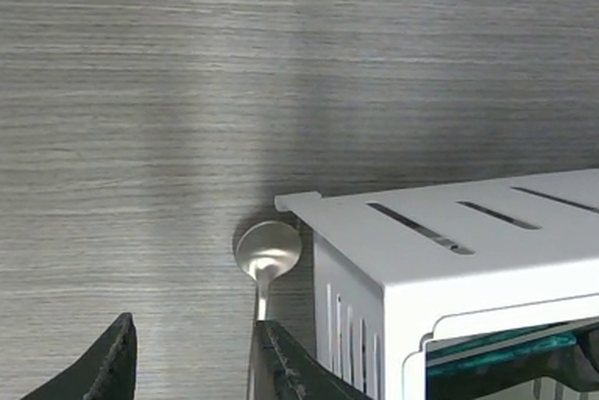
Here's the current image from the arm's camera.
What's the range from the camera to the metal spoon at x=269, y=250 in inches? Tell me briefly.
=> The depth is 10.7 inches.
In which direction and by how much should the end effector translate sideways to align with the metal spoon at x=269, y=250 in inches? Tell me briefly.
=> It comes to 1.1 inches right.
